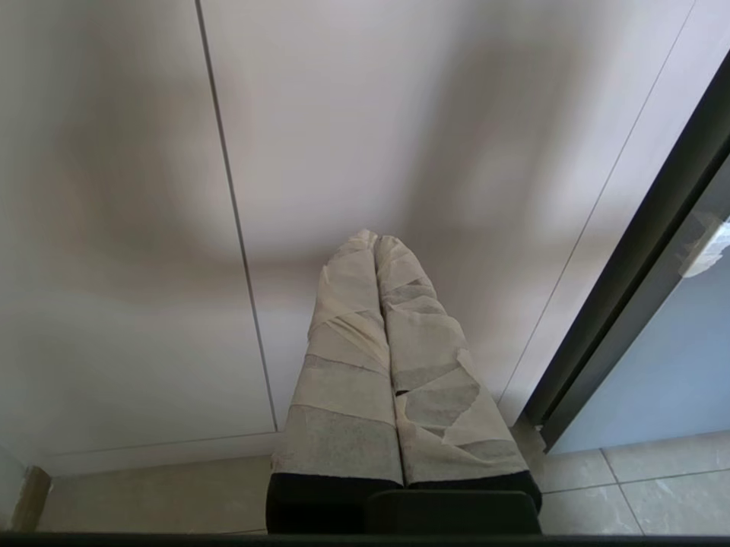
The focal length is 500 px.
viewer distance to the point at (622, 143)	23.1 inches.
true distance the point at (331, 38) to the point at (612, 403)	32.4 inches.
farther item, the point at (421, 112) vs the point at (331, 38)	The point at (421, 112).
lens-to-point at (80, 251) distance	21.3 inches.
more distant: the point at (612, 403) or the point at (272, 95)	The point at (612, 403).
depth of the point at (83, 225)	20.3 inches.
